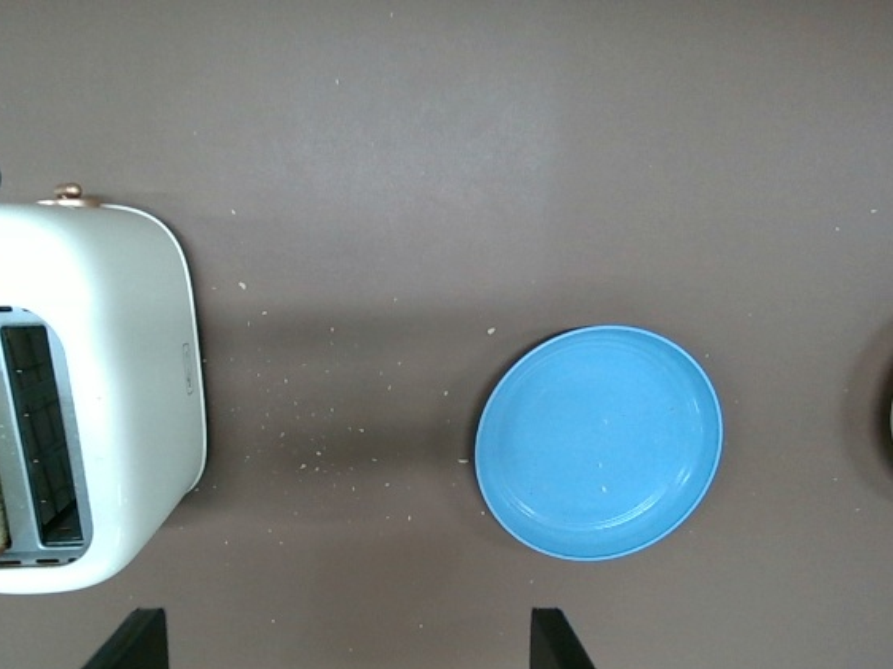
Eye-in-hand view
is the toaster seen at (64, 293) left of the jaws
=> Yes
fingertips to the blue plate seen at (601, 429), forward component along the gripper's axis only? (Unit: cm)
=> 34.1 centimetres
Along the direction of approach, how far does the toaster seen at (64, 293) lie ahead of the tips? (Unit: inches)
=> 6.3 inches
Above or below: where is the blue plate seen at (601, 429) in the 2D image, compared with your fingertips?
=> Above
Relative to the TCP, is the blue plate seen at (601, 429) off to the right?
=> Yes
